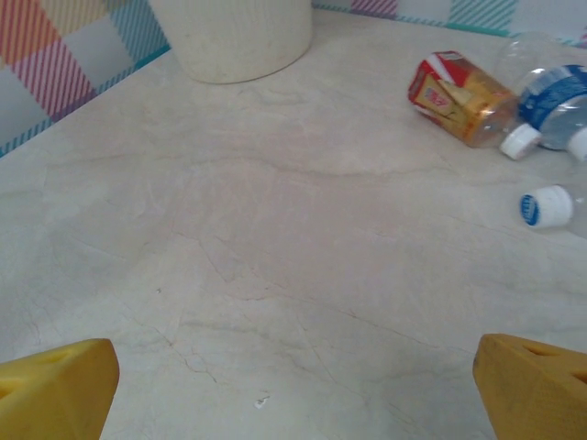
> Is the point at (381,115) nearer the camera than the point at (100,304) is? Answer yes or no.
No.
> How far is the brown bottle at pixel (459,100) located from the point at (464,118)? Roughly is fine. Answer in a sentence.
As the crow flies, the brown bottle at pixel (459,100) to the point at (464,118) is 2 cm.
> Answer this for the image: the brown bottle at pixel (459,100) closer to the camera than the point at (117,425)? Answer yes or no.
No.
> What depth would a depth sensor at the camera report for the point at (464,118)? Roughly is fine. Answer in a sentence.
The camera's distance to the point at (464,118) comes out to 34 cm.
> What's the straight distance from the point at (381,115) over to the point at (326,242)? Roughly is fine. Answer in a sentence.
Between the point at (381,115) and the point at (326,242), the distance is 19 cm.
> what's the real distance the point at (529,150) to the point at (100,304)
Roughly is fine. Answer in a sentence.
The point at (100,304) lies at a distance from the point at (529,150) of about 43 cm.
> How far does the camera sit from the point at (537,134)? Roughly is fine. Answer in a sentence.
The range from the camera to the point at (537,134) is 32 cm.
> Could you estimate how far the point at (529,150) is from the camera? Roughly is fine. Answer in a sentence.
The distance from the camera to the point at (529,150) is 35 cm.
